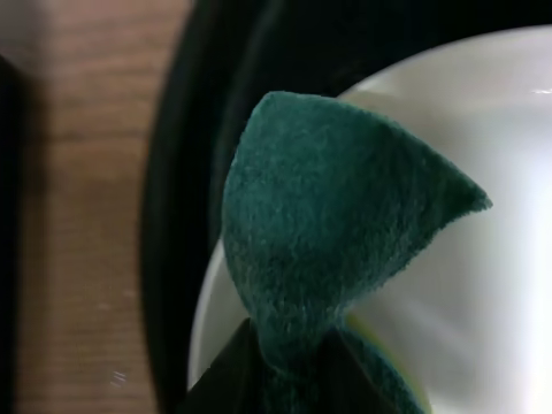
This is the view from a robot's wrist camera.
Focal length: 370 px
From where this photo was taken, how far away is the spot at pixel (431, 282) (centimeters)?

11.4

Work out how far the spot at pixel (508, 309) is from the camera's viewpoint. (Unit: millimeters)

109

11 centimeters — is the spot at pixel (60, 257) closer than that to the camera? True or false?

false

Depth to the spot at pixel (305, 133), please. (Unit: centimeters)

9.3

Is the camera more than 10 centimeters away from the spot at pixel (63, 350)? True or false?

true

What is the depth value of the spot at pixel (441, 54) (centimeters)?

11.0

